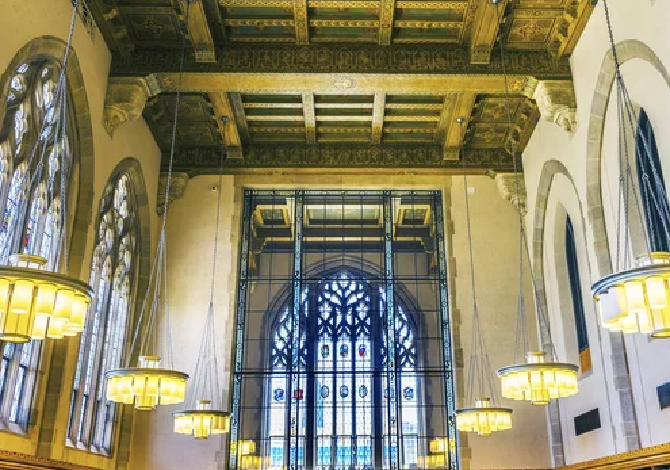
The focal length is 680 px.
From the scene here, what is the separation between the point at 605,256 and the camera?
10641mm

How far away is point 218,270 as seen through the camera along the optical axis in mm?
14758

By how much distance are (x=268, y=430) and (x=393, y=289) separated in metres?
4.27

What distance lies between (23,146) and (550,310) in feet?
32.9

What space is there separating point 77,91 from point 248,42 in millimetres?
3192

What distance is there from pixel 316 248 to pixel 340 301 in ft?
5.55

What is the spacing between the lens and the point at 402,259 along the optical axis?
20.1 meters

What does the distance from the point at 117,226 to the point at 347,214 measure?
6.54 meters

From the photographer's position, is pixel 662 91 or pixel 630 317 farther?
pixel 662 91

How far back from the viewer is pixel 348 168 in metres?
15.7

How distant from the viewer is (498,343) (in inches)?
561

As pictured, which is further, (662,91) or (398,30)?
(398,30)

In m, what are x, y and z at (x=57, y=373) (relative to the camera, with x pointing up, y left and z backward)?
(-2.02, 4.07, -10.14)

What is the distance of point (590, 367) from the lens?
11.6 m

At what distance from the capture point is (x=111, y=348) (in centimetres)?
1291

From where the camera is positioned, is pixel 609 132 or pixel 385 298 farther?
pixel 385 298

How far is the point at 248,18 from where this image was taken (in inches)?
460

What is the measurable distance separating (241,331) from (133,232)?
306cm

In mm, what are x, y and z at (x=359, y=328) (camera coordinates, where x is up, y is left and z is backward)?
(-2239, -587, -16431)

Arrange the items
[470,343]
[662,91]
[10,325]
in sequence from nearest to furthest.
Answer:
1. [10,325]
2. [662,91]
3. [470,343]

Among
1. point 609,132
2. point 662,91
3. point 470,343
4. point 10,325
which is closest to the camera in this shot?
point 10,325

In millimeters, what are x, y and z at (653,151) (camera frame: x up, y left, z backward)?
(1126, -4268, -9072)

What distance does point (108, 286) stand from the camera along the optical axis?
12.6 m
